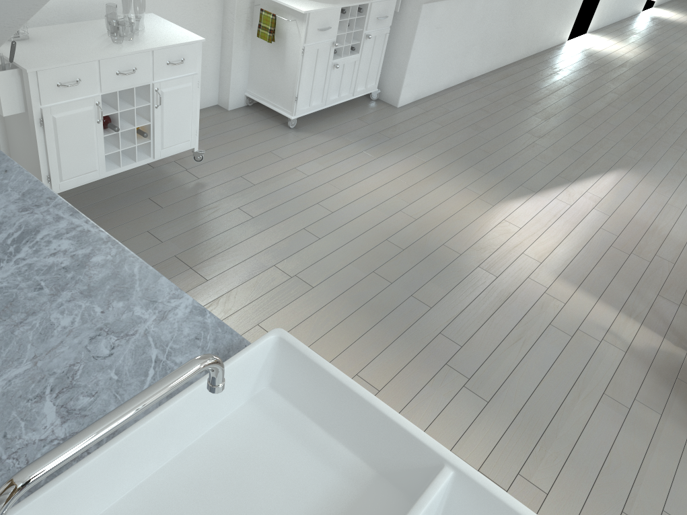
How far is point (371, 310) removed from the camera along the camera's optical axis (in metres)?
3.10

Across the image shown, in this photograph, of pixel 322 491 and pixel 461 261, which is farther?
pixel 461 261

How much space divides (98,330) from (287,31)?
335cm

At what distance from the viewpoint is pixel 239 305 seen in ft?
9.69

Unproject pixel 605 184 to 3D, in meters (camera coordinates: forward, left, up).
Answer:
(4.80, -2.12, 0.59)

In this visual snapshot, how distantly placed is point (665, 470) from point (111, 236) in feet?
8.05

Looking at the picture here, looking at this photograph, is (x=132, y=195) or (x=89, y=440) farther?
(x=132, y=195)

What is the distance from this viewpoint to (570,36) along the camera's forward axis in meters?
12.2

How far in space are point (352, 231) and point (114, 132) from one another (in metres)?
1.45

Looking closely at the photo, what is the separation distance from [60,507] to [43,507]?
0.04 metres

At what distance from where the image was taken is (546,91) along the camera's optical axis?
6.43 metres

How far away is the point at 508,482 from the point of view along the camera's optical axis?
7.95ft

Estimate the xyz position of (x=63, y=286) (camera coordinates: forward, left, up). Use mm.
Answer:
(1501, 703, -73)

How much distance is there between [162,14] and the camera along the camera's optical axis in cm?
390

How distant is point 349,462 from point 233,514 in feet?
0.91

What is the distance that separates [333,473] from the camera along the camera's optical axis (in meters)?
1.32

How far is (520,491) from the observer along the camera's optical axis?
2.40m

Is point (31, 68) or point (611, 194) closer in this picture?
point (31, 68)

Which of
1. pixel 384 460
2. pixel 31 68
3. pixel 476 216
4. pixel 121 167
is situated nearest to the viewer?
pixel 384 460

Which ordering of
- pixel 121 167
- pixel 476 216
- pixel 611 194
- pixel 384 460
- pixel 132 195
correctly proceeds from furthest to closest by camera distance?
pixel 611 194
pixel 476 216
pixel 132 195
pixel 121 167
pixel 384 460

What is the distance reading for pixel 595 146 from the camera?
17.8 feet

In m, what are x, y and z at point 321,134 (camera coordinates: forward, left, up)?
(4.63, 0.17, 0.96)

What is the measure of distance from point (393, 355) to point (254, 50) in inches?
109
